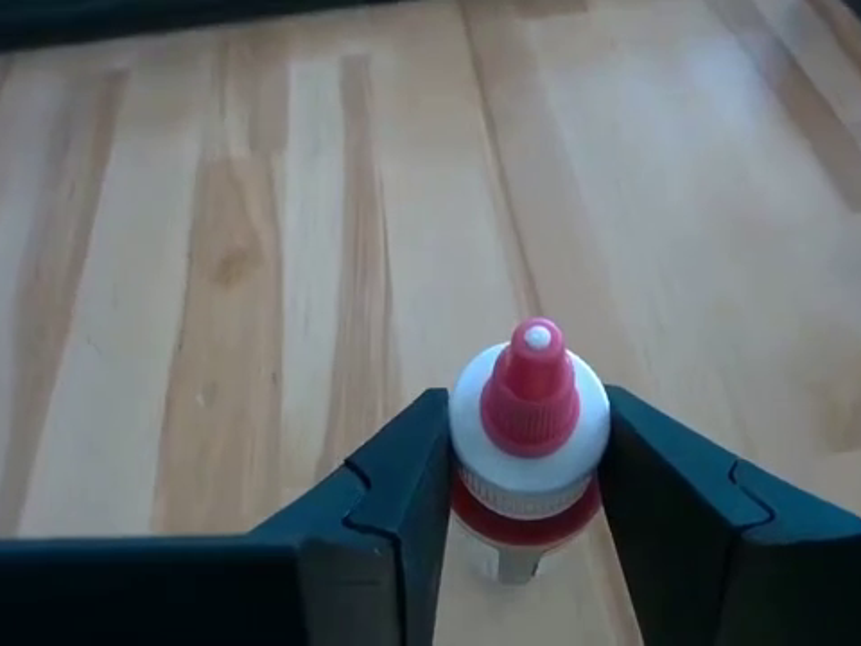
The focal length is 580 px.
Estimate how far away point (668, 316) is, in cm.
22.3
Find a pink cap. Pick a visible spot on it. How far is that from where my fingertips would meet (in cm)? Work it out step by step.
Where the fingertips would meet: pixel (536, 421), depth ≈ 10.9 cm
Pink cap: pixel (528, 392), depth ≈ 8.4 cm
Forward = object depth - fingertip depth = 8.4 - 10.9 = -2.5 cm
Right of the fingertips ≈ -0.4 cm
Down from the fingertips ≈ -0.8 cm
Total distance = √(forward² + right² + down²) = √((-2.5)² + (-0.4)² + (-0.8)²) = 2.7 cm
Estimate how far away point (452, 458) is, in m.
0.094
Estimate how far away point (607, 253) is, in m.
0.240
